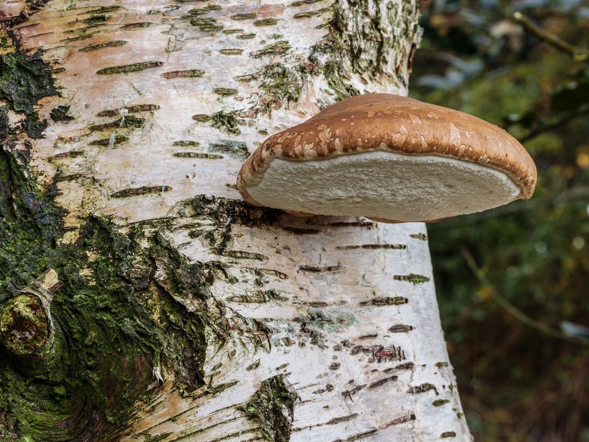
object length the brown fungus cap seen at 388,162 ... 6 in
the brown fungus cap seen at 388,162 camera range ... 15 in
